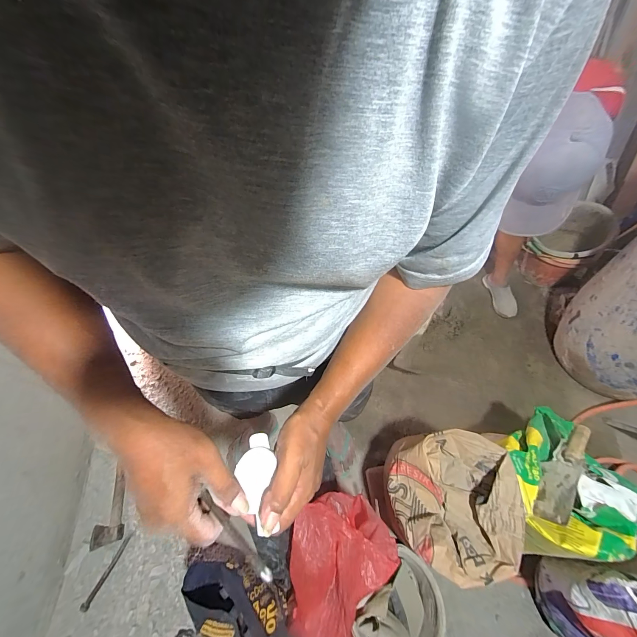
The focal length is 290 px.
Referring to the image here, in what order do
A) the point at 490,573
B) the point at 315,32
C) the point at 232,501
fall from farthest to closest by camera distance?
the point at 490,573, the point at 232,501, the point at 315,32

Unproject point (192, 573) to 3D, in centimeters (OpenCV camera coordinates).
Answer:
(-32.1, 64.9, 74.8)

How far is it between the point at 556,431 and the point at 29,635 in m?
1.554

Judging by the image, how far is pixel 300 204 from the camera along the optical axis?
6.34 inches

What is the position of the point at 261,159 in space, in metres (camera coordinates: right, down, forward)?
(-0.028, -0.077, 0.142)

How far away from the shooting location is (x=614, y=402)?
44.11 inches

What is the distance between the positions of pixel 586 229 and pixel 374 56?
5.765 ft

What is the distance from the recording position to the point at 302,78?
0.402 ft

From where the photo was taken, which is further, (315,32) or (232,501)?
(232,501)

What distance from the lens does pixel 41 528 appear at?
35.79 inches

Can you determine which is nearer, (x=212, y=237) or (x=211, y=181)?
(x=211, y=181)

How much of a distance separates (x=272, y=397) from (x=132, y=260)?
1.431 ft

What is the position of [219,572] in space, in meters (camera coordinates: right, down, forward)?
(-0.248, 0.638, 0.739)

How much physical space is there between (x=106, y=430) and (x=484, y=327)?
1.466 meters

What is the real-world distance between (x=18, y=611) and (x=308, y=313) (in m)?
1.269

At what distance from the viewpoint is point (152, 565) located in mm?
949

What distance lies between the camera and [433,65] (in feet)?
0.440

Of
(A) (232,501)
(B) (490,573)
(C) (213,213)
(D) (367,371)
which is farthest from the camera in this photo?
(B) (490,573)

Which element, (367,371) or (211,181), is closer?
(211,181)

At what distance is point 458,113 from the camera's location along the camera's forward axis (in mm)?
156

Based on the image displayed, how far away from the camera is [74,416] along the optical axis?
1.088 m

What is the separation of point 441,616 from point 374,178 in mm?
1041

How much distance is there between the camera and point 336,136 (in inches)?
5.74
